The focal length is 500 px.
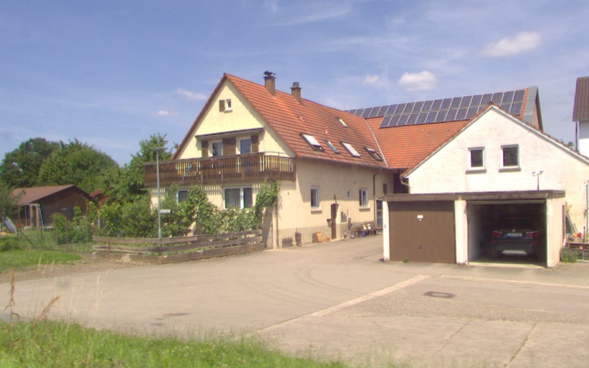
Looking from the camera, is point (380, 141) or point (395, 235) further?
point (380, 141)

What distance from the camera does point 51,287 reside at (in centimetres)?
1301

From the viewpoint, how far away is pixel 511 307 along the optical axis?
10.7m

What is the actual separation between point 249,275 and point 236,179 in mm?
10891

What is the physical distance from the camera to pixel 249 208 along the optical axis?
24435mm

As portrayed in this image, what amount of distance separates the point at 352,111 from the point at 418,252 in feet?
93.6

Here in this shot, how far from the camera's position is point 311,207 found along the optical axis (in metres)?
27.8

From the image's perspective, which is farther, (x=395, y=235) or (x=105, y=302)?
(x=395, y=235)

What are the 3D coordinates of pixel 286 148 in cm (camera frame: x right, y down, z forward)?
(-41, -181, 2681)

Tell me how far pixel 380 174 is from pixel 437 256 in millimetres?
18040

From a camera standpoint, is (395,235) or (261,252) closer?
(395,235)

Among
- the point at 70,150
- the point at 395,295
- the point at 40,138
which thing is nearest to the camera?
the point at 395,295

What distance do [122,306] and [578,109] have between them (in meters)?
31.8

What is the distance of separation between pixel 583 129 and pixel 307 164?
18.1 metres

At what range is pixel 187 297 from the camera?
1158 centimetres

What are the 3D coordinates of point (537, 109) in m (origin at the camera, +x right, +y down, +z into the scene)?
(19.16, -5.61, 38.92)

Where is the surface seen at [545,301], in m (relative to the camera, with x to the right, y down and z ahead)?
(5.86, 2.65, 11.33)

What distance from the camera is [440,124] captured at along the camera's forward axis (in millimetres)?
39239

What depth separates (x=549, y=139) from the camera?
2134 cm

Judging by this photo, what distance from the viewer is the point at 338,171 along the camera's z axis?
30667 millimetres

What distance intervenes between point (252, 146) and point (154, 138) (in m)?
10.9

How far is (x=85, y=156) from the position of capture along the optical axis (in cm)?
6883

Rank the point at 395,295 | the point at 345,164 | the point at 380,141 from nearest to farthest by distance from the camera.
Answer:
1. the point at 395,295
2. the point at 345,164
3. the point at 380,141
